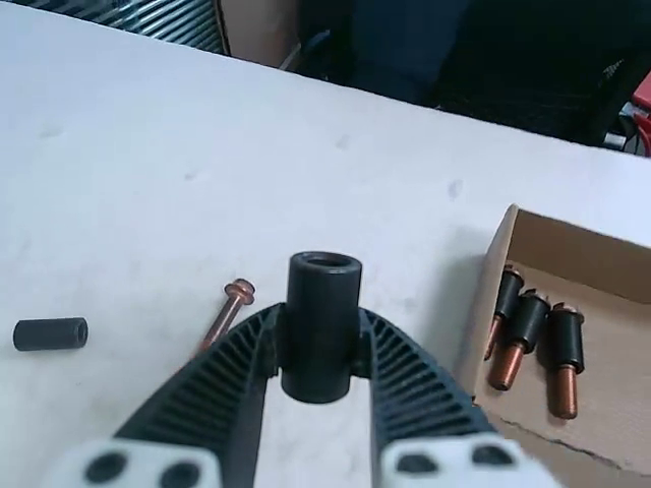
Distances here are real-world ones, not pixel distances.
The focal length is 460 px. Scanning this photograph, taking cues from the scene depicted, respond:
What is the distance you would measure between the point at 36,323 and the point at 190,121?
9.39 inches

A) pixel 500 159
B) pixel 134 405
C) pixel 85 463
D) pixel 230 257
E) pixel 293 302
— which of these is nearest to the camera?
pixel 85 463

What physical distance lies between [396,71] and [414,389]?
1.529 feet

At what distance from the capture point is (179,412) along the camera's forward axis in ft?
0.29

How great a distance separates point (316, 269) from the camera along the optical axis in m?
0.12

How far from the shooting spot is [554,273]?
32.6cm

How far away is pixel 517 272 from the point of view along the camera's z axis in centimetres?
30.6

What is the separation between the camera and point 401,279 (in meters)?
0.32

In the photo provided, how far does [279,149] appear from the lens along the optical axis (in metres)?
0.41

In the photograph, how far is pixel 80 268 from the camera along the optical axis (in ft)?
1.01

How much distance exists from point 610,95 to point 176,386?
728 mm

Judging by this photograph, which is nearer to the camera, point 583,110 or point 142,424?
point 142,424

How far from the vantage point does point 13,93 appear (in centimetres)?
44.6

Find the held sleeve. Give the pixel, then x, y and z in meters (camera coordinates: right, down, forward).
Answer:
(323,290), at (-0.003, 0.012, 0.119)

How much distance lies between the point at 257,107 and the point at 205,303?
23.8cm

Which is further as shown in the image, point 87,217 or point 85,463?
point 87,217

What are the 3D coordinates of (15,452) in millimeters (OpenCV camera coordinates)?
(-161, 105, 230)

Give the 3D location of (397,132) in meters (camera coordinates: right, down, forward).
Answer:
(0.060, -0.108, 0.442)
